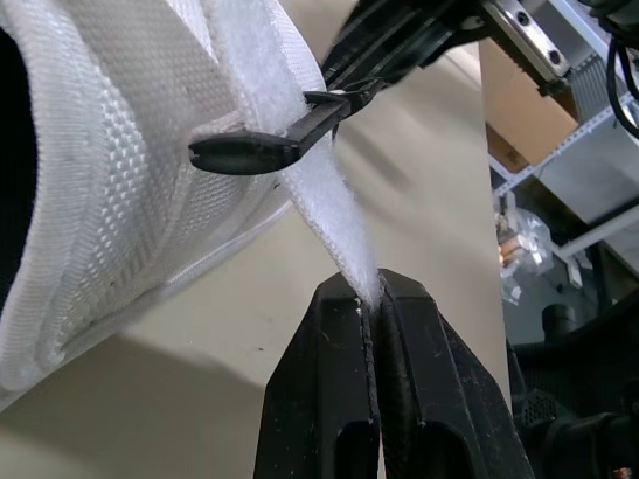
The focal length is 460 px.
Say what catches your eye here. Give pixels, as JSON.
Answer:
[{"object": "white strap", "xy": [321, 193]}]

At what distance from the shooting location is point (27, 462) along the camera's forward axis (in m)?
0.078

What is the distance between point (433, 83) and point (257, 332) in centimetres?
22.7

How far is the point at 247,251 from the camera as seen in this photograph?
5.35 inches

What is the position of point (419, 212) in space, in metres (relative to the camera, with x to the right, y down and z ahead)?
(0.044, -0.012, 0.202)

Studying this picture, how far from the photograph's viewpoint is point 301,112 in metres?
0.077

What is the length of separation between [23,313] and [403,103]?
0.221 metres

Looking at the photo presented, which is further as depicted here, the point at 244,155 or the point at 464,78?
the point at 464,78

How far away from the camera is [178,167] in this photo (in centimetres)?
7.2

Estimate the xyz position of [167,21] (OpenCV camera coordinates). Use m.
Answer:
(-0.022, -0.031, 0.067)

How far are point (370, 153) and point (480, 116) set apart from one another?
0.474 ft

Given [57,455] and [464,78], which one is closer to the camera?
[57,455]

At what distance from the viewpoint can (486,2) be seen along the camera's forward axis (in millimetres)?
176

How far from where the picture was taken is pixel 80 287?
7.0cm

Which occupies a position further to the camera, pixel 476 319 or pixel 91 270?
pixel 476 319

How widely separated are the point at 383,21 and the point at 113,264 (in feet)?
0.459

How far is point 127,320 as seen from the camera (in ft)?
0.333

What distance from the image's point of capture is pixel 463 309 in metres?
0.184
